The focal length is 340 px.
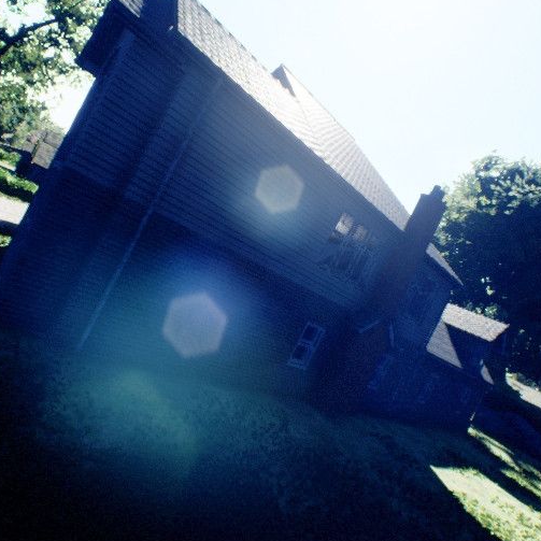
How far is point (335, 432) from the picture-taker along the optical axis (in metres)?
11.0

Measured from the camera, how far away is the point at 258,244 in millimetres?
9569

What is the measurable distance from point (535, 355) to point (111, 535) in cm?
6795

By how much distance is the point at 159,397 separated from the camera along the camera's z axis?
287 inches

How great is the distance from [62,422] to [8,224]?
1392 centimetres

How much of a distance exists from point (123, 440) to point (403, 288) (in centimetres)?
1089

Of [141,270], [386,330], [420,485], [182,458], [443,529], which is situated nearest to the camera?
[182,458]

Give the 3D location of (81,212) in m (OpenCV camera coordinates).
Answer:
(-4.13, -1.27, 7.12)

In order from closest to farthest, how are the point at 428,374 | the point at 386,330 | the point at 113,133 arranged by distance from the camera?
1. the point at 113,133
2. the point at 386,330
3. the point at 428,374

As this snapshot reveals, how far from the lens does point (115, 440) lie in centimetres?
578

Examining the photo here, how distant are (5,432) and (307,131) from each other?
9.81m

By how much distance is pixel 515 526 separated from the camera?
11799mm

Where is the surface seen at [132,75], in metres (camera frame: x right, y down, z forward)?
(-2.95, -4.18, 6.89)

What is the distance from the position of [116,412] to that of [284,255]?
19.6 ft

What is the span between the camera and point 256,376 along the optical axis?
437 inches

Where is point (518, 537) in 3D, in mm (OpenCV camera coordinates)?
(7123, 7650, 11140)

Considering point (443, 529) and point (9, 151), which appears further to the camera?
point (9, 151)

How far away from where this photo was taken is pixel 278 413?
9844 millimetres

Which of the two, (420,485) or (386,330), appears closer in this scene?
(420,485)

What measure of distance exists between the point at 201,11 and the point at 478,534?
15615 mm

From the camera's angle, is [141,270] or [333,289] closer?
[141,270]

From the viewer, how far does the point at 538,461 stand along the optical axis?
27708mm

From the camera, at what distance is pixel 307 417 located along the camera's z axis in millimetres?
10839
